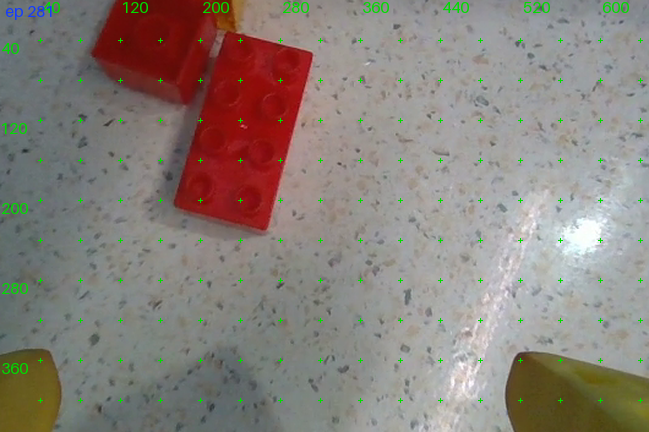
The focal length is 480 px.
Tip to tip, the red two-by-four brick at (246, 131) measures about 63 mm.
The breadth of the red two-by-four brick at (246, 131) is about 32 mm.
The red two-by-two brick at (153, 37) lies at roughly 159 mm from the camera.
